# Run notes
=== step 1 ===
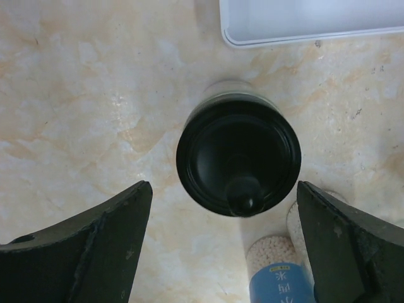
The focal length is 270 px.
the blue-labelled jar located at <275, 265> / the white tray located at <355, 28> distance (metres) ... 0.207
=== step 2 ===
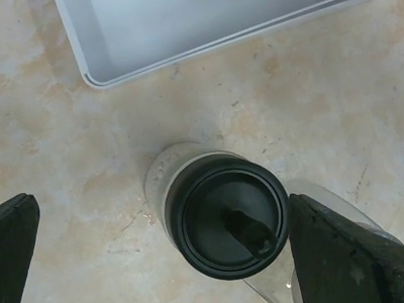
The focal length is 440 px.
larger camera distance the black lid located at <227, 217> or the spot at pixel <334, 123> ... spot at pixel <334, 123>
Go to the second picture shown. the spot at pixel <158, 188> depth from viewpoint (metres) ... 0.267
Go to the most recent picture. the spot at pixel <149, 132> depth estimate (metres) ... 0.316
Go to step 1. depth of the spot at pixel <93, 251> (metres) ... 0.085
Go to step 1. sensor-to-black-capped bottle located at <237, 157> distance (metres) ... 0.126
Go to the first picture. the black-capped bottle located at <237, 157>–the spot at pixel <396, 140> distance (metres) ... 0.190
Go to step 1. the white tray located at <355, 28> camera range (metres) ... 0.204
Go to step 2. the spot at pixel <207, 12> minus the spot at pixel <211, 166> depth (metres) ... 0.097
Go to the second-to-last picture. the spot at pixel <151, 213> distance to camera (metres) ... 0.273
